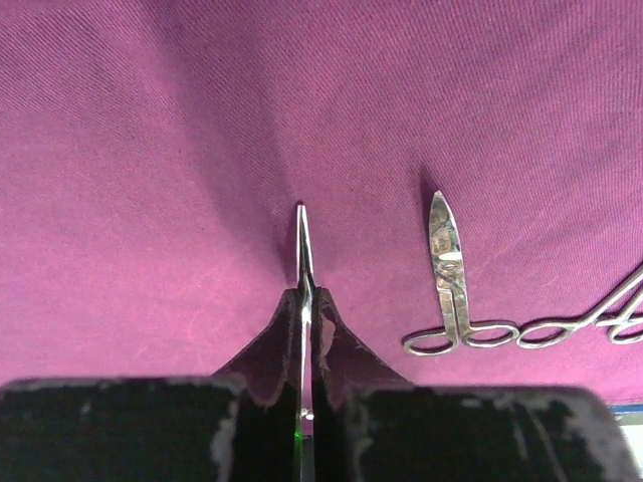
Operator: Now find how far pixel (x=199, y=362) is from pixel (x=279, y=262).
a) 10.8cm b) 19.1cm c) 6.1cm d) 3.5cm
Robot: a) 10.8cm
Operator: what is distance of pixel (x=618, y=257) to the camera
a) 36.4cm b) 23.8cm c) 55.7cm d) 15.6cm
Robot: d) 15.6cm
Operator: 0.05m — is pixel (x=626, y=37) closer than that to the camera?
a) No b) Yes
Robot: a) No
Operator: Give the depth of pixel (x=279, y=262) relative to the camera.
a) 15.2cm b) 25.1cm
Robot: a) 15.2cm
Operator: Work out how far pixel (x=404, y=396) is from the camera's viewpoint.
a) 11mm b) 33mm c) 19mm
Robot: b) 33mm
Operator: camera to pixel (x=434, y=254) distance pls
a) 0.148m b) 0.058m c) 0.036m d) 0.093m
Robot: a) 0.148m
